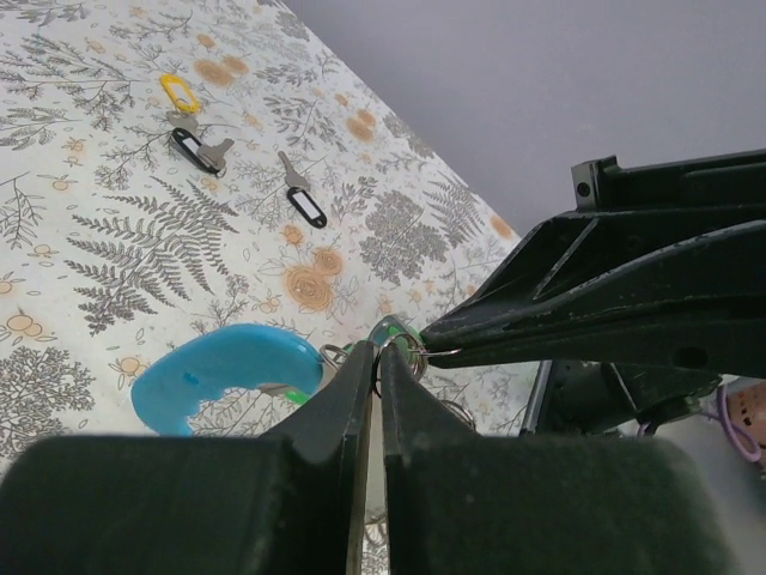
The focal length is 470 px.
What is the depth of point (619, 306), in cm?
14.0
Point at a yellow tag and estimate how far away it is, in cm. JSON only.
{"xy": [176, 89], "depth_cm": 42.6}
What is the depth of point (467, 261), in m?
0.556
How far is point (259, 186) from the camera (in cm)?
42.0
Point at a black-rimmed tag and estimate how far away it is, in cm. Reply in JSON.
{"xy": [299, 197], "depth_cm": 43.9}
